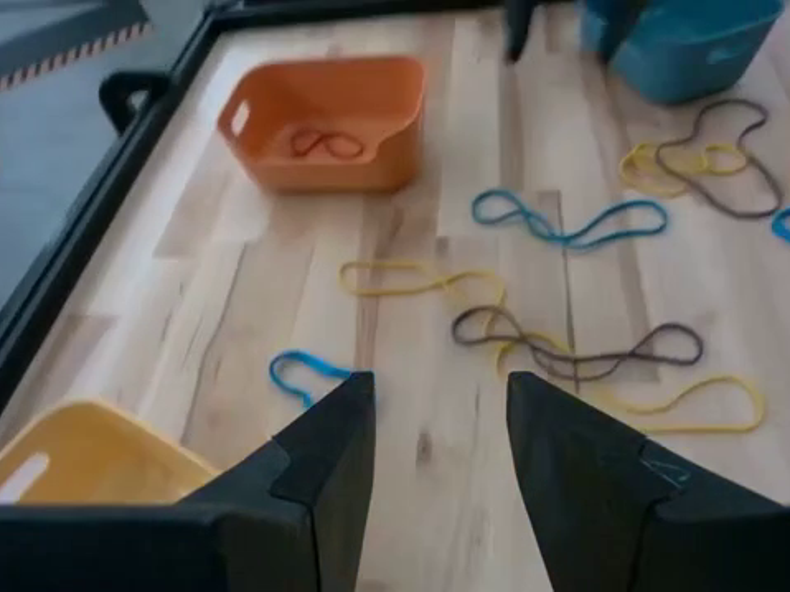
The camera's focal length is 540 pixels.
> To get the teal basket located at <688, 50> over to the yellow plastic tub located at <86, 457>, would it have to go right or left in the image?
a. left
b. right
a
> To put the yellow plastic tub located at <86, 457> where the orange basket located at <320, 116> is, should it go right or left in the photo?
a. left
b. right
b
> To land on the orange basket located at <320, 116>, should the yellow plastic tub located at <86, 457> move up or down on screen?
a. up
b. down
a
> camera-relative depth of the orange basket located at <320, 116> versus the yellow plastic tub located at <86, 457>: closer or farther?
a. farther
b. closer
a
